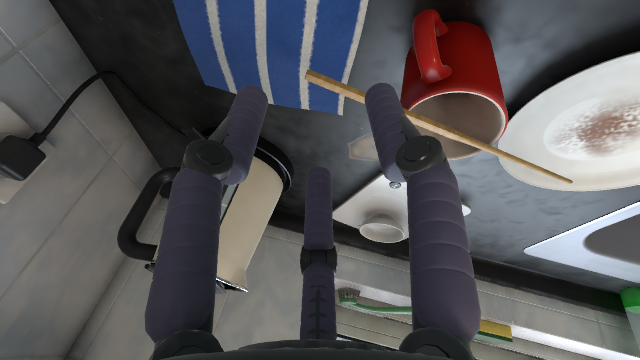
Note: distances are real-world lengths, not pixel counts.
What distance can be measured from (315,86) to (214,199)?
11.18 inches

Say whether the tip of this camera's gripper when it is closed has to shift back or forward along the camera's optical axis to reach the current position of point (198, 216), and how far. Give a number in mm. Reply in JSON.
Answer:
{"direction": "back", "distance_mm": 58}

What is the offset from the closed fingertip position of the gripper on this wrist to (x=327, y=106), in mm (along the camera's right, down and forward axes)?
(11, -76, 227)

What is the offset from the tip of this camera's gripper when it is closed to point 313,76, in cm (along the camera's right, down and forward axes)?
(-0.3, -5.7, 7.3)

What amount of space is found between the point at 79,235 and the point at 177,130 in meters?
0.224

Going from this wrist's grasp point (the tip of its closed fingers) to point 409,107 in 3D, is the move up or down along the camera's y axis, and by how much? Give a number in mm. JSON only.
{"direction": "up", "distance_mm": 38}

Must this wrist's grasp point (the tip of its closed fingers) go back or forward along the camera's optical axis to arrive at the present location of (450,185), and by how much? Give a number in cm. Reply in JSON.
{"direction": "back", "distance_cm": 5.5}

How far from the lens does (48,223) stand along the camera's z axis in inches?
15.21

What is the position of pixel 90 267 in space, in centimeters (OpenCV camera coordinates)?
(-39.7, 15.1, 48.4)

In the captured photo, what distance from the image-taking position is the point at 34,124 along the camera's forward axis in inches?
13.24

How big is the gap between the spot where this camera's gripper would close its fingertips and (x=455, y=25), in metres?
0.194

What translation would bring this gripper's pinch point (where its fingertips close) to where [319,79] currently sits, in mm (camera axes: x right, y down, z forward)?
(1, -55, 74)

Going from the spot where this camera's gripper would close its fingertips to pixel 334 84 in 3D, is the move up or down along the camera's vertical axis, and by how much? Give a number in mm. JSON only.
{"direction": "up", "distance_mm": 52}

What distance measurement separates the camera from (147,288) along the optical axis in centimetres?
54.6

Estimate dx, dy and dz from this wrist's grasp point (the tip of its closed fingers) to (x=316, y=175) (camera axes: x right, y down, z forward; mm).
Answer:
(-1, 15, 21)

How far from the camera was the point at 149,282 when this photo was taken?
55.2 centimetres

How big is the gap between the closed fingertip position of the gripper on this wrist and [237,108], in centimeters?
3.9

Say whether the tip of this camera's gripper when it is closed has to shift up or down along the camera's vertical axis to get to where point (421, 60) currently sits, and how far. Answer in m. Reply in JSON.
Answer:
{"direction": "up", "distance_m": 0.065}

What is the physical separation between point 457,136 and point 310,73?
0.124m

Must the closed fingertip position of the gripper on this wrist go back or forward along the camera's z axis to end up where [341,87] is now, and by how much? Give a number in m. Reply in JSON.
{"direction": "forward", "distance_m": 0.076}
